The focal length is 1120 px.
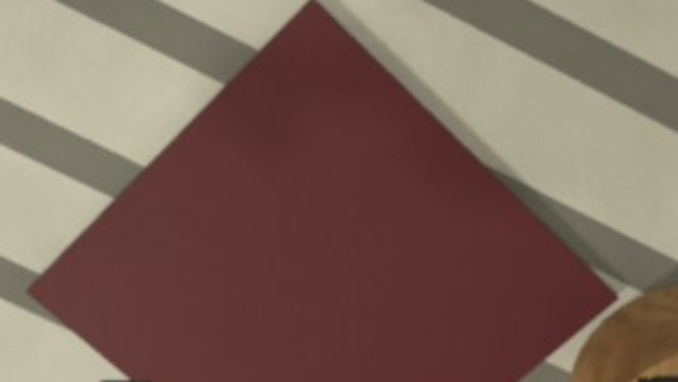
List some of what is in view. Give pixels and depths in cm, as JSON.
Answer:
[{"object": "tile", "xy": [321, 277], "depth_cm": 26.0}]

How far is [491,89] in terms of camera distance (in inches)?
9.63

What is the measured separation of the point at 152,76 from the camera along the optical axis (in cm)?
24.8

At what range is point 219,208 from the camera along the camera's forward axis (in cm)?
25.5

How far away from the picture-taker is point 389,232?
0.836 ft

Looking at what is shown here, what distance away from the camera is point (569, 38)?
0.239 meters

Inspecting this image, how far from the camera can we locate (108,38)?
24.5 centimetres

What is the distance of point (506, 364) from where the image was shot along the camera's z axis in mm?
265
